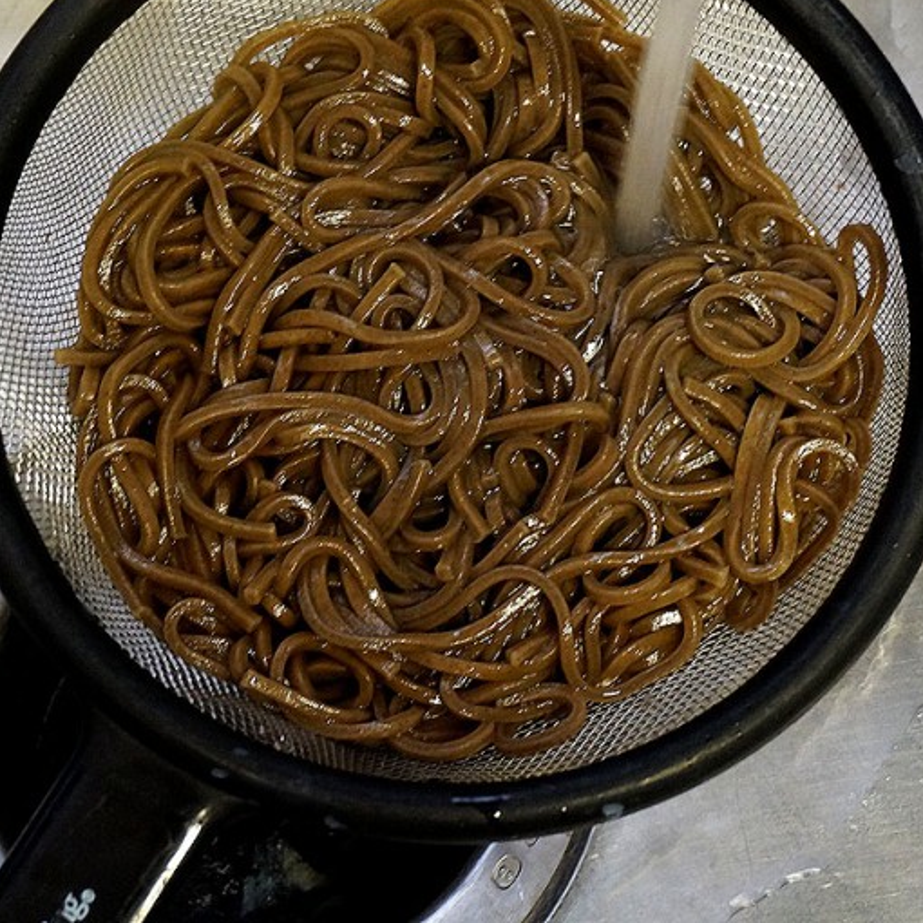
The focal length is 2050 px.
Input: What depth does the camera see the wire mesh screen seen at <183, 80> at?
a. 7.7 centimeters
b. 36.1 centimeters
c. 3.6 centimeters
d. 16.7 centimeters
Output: b. 36.1 centimeters
